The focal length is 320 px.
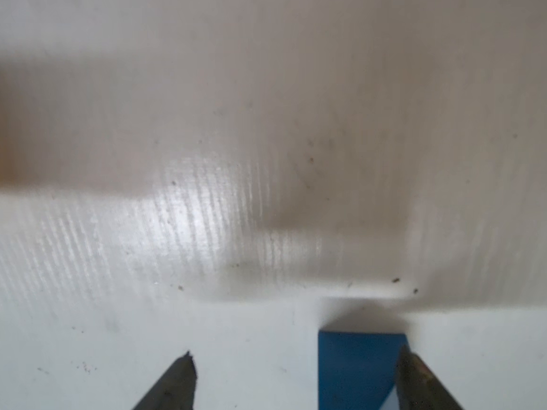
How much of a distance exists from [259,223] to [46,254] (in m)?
0.07

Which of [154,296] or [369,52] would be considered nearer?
[369,52]

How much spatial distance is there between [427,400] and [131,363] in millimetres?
111

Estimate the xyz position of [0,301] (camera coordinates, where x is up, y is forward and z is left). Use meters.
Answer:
(-0.033, 0.123, 0.100)

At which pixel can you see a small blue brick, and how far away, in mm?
(357, 374), 104 mm

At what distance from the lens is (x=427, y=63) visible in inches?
3.12

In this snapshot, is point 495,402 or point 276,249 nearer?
point 276,249

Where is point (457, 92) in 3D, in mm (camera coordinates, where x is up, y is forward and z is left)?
(28, 81, -49)

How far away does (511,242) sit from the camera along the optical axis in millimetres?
98

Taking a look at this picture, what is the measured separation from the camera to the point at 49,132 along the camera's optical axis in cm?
9.4

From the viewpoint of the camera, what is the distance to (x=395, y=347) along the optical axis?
0.11 m

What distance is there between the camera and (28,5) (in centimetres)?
8.0

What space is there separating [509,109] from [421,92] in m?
0.02

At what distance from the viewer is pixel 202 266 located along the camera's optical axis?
0.11 metres

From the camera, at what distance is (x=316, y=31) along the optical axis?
7.8 cm

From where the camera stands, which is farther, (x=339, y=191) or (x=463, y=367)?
(x=463, y=367)

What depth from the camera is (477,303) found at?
10.9 centimetres

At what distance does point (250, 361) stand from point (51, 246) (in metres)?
0.08
